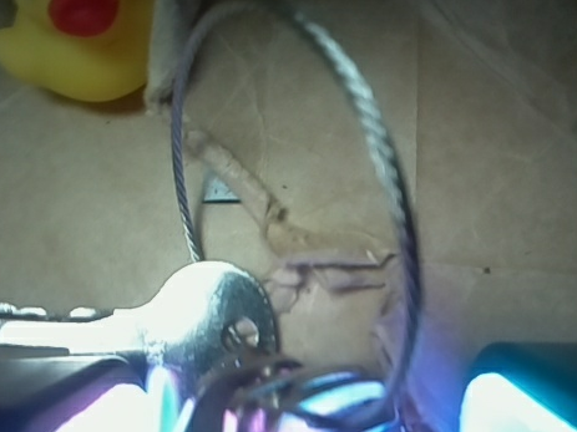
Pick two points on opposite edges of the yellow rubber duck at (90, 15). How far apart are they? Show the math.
Physical size ≈ 2.0 cm
Edge pixels: (17, 5), (150, 24)
Size in the image = √((150 - 17)² + (24 - 5)²) = 134 px
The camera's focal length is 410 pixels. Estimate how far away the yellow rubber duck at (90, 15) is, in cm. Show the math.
Depth = focal length · physical size / size in the image = 410 · 2.0 / 134 = 6.1 cm
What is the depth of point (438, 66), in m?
0.077
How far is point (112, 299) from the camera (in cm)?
6.9
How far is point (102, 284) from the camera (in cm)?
7.0
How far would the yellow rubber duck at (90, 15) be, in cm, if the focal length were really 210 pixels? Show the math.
Depth = focal length · physical size / size in the image = 210 · 2.0 / 134 = 3.1 cm
